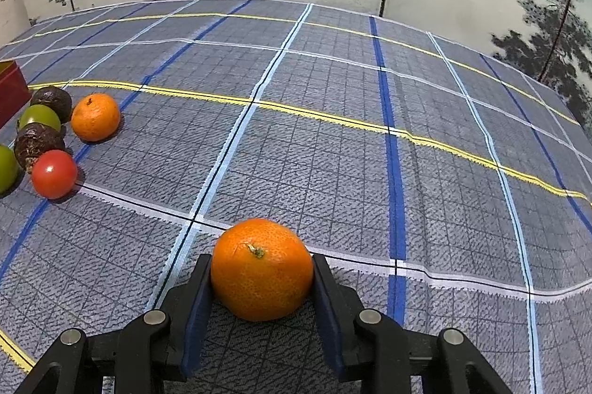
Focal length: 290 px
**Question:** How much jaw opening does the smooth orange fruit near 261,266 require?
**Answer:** It measures about 1.5 inches.

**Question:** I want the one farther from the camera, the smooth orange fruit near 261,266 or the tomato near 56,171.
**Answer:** Farther: the tomato

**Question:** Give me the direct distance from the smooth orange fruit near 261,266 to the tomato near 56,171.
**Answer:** Looks like 5.2 inches.

